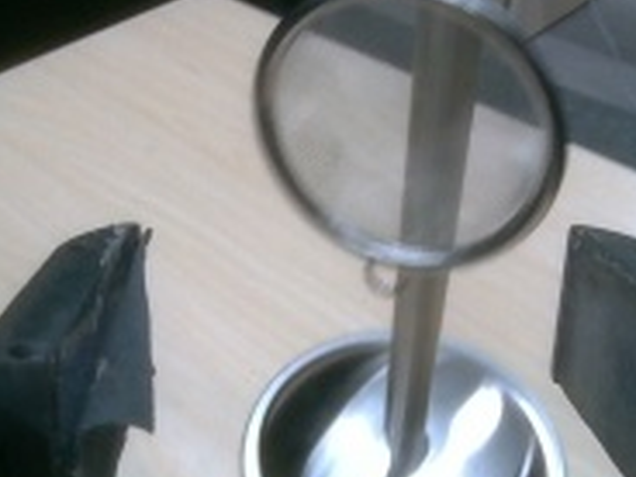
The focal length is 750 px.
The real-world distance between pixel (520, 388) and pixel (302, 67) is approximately 24 cm.
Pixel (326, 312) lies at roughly 42 cm from the camera.
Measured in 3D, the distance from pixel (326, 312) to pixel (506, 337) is 10 cm.
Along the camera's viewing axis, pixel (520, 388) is 38 cm out.
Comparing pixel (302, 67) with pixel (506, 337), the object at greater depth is pixel (506, 337).
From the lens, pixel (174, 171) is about 51 cm away.
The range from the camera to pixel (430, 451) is 35 cm.
